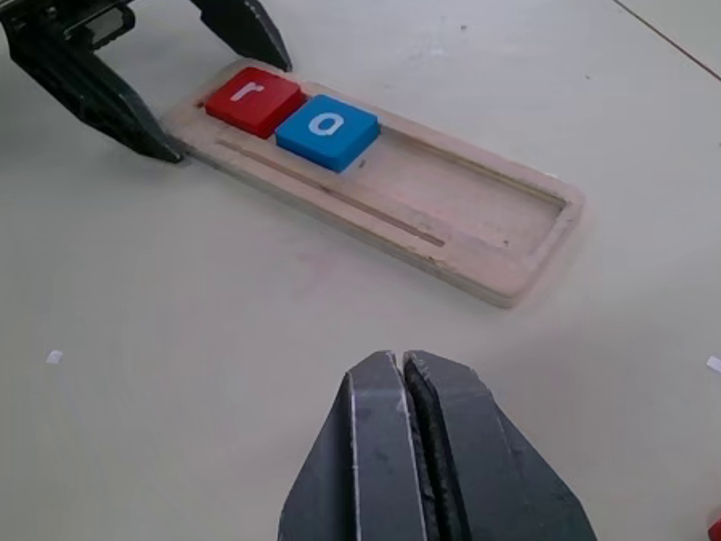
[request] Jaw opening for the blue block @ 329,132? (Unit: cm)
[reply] 3.4
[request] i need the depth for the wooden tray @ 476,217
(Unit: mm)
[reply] 236
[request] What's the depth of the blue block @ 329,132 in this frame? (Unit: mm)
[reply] 254
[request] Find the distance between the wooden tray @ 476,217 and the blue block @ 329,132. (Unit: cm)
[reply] 6.9
